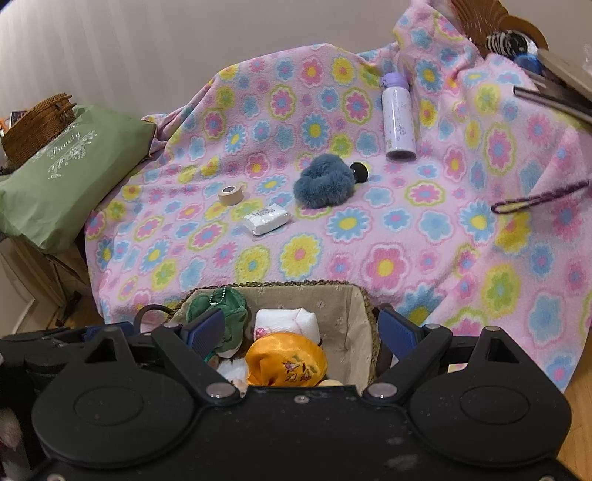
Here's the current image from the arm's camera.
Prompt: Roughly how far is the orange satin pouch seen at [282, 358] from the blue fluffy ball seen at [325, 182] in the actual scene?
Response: The actual distance between the orange satin pouch seen at [282, 358] and the blue fluffy ball seen at [325, 182] is close to 27.8 cm.

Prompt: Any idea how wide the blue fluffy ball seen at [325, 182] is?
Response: A grasp on the blue fluffy ball seen at [325, 182] requires a jaw opening of about 9.7 cm.

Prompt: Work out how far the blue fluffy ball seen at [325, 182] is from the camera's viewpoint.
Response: Relative to the camera, the blue fluffy ball seen at [325, 182] sits at a depth of 42.4 cm.

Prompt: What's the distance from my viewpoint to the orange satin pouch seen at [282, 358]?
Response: As far as I can tell, the orange satin pouch seen at [282, 358] is 23.9 cm from the camera.

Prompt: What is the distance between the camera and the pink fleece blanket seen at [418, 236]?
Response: The estimated depth of the pink fleece blanket seen at [418, 236] from the camera is 33.6 cm.

